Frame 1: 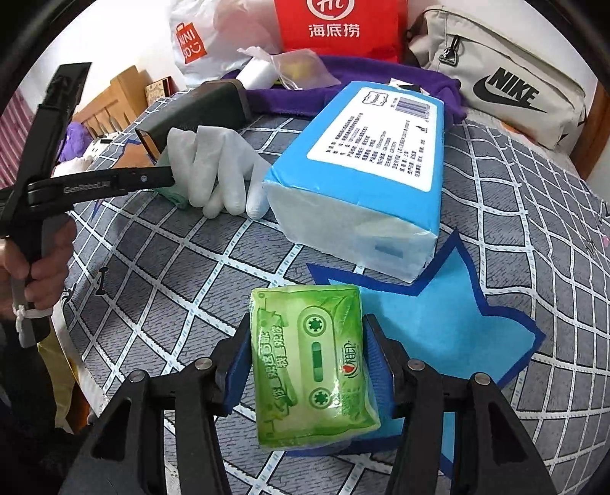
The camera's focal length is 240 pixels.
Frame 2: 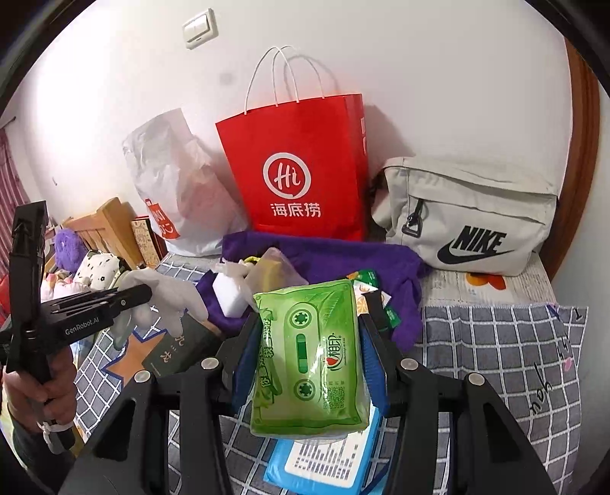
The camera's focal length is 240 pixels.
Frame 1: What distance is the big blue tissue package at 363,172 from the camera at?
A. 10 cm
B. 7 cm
A

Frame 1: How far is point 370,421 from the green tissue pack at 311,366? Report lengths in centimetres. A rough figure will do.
4 cm.

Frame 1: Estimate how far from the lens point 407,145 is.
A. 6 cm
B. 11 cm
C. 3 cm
B

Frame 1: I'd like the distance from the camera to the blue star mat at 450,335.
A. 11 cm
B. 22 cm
A

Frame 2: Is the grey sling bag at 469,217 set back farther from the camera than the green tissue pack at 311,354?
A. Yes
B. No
A

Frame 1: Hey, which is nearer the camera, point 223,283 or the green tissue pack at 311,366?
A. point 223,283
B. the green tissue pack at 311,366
B

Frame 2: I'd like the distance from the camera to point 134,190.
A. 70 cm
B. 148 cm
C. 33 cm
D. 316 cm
A

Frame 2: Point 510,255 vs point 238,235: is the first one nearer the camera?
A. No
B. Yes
B

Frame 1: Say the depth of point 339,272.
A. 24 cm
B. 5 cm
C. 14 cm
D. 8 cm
C

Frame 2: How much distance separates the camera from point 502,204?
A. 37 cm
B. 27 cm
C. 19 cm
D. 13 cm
B

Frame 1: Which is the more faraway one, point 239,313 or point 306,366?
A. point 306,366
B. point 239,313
B

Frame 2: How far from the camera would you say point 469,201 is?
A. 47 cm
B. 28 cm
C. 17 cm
B

